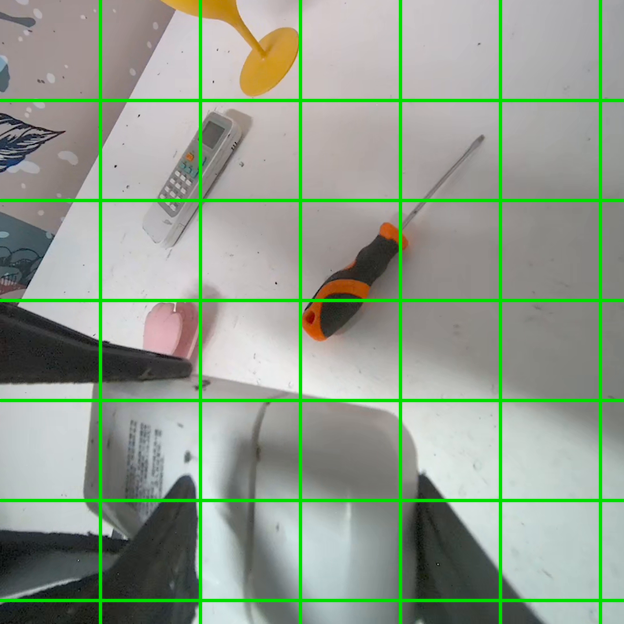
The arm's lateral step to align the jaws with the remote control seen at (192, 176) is 10.3 centimetres to the left.
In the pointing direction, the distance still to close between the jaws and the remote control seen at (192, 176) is 31.4 centimetres.
